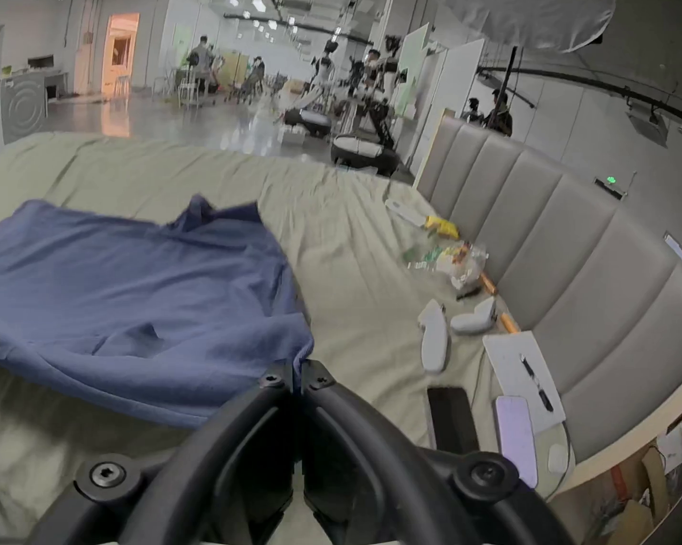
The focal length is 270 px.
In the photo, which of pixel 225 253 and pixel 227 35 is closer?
pixel 225 253

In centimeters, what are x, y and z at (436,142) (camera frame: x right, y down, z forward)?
(39.9, -50.6, 96.8)

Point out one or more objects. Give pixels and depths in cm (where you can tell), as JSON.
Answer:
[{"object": "grey padded headboard", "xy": [558, 258]}, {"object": "pen", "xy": [544, 398]}, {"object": "shirt", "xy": [116, 287], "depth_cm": 30.6}, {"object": "crinkled clear bag", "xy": [456, 261]}]

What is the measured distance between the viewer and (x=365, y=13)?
4703 millimetres

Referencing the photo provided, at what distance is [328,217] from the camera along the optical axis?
2.193ft

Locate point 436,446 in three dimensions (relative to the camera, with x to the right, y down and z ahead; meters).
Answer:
(0.127, 0.220, 0.290)

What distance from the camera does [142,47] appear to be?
367.7 centimetres

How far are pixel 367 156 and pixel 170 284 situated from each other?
2472 mm

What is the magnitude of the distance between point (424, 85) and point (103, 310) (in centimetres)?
416.7

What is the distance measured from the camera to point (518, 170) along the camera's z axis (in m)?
0.575

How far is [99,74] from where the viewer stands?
3.505 meters

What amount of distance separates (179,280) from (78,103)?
6782 mm

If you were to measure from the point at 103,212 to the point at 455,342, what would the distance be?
0.740 m

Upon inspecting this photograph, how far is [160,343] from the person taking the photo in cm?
27.7

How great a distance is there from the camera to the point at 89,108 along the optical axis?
2.836 meters

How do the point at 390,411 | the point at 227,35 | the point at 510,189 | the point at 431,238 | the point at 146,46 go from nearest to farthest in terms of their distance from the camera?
the point at 390,411 → the point at 510,189 → the point at 431,238 → the point at 146,46 → the point at 227,35

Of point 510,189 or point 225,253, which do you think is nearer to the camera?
point 225,253

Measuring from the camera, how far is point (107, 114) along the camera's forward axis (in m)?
2.739
